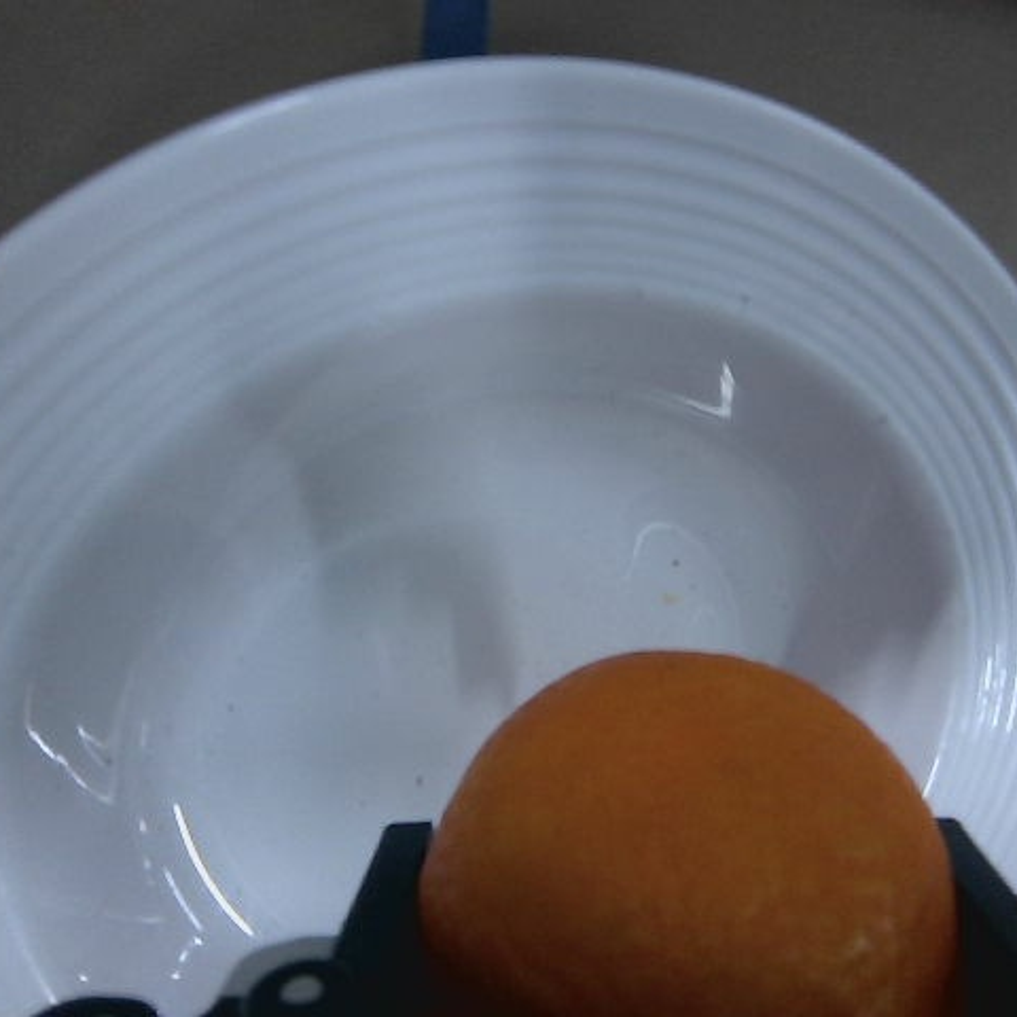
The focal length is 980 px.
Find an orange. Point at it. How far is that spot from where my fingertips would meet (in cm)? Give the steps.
Where the fingertips would meet: pixel (664, 864), depth ≈ 16.0 cm
Orange: pixel (683, 837), depth ≈ 12.0 cm
Forward = object depth − fingertip depth = 12.0 − 16.0 = -4.0 cm
Right of the fingertips ≈ -0.1 cm
Down from the fingertips ≈ -1.8 cm
Total distance = √(forward² + right² + down²) = √((-4.0)² + (-0.1)² + (-1.8)²) = 4.4 cm
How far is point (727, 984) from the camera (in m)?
0.112
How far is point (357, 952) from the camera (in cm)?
11.5
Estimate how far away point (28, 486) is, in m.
0.123
